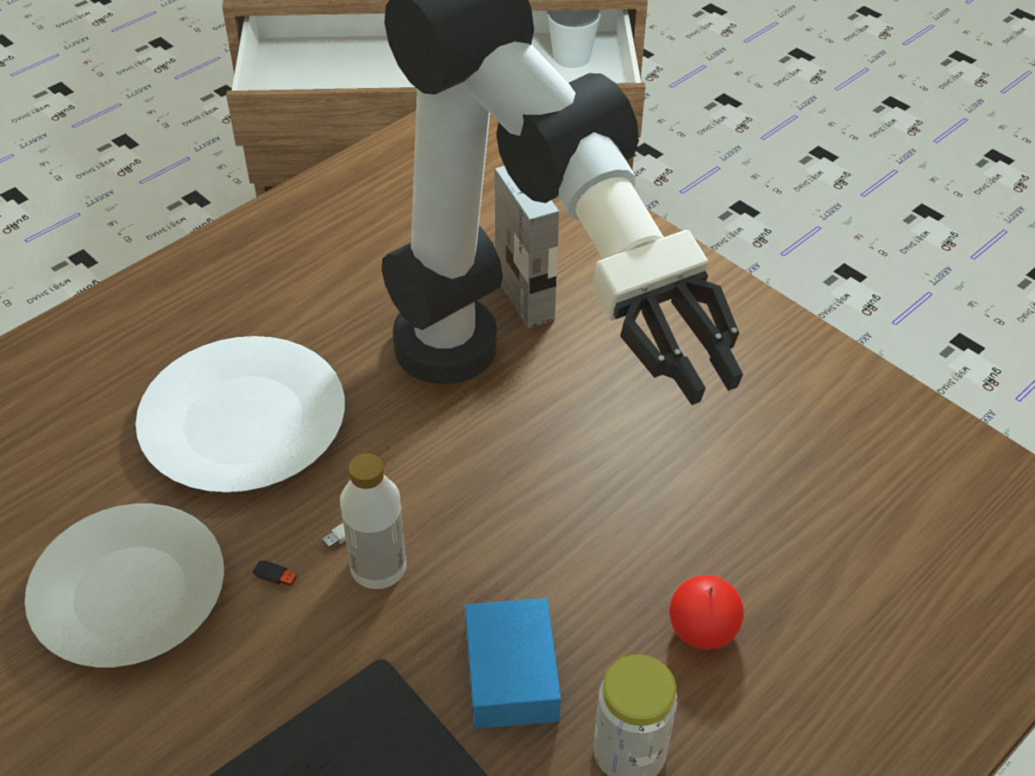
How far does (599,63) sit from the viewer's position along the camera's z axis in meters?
2.260

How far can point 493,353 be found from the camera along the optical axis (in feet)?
4.721

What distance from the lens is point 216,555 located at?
1.245 m

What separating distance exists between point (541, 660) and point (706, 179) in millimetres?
1870

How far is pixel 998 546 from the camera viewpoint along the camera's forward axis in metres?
1.285

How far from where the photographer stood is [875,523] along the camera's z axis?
4.272 ft

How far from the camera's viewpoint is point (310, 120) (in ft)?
6.785

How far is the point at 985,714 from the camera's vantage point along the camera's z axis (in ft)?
3.811

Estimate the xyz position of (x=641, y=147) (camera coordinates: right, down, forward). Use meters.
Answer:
(0.277, -0.539, 2.917)

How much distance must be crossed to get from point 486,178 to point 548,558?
58.9 centimetres

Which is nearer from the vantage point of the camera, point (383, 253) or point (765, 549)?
point (765, 549)

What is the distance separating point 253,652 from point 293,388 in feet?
1.060

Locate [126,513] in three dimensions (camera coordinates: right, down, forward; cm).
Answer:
(-38.4, 12.3, 128.1)

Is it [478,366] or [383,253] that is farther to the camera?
[383,253]

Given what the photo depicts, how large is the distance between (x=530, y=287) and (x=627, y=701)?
1.777ft

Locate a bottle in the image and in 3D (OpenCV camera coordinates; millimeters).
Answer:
(373,524), at (-130, 123, 1170)

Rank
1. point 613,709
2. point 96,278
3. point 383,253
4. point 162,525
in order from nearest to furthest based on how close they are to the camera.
1. point 613,709
2. point 162,525
3. point 383,253
4. point 96,278

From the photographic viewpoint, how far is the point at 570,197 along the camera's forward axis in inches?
44.57

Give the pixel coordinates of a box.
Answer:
(526, 250)
